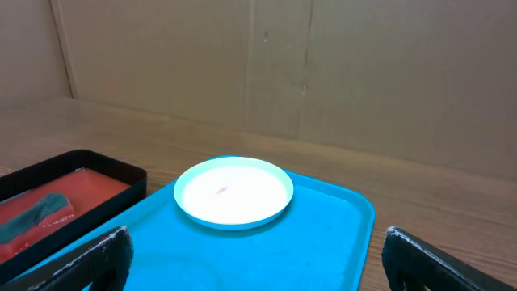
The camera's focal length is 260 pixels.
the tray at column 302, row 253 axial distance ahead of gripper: 16.4 centimeters
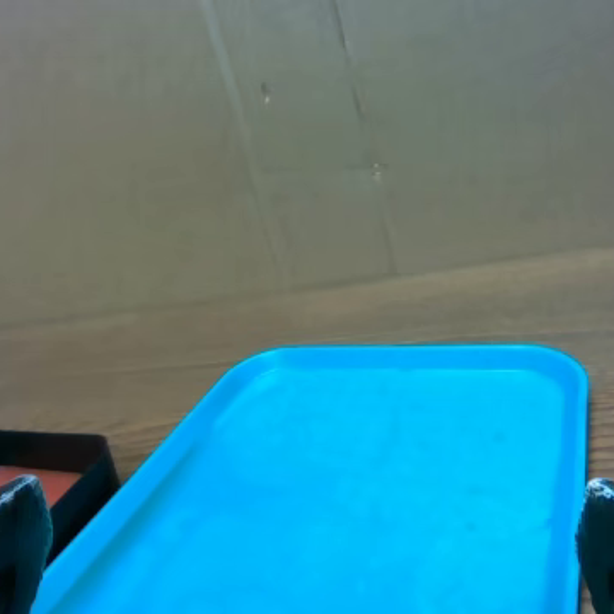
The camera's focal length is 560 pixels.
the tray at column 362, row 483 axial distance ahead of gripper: 20.3 centimeters
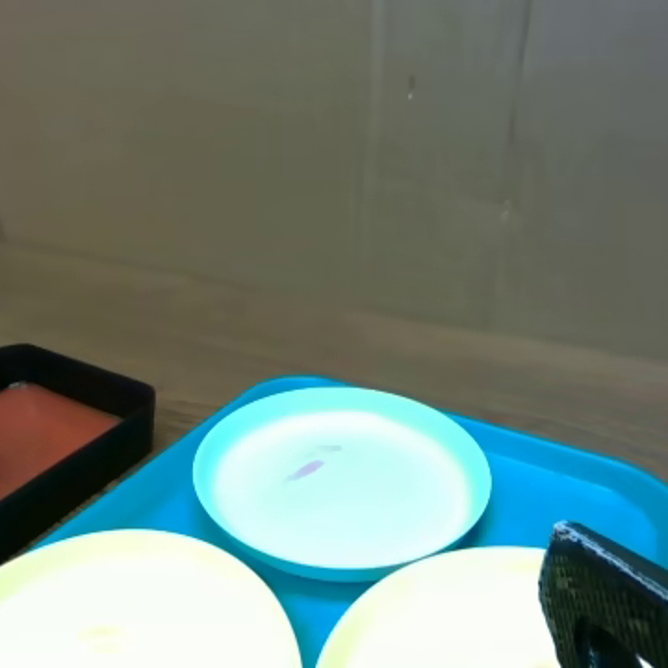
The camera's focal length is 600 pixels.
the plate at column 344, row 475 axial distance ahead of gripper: 25.3 centimeters
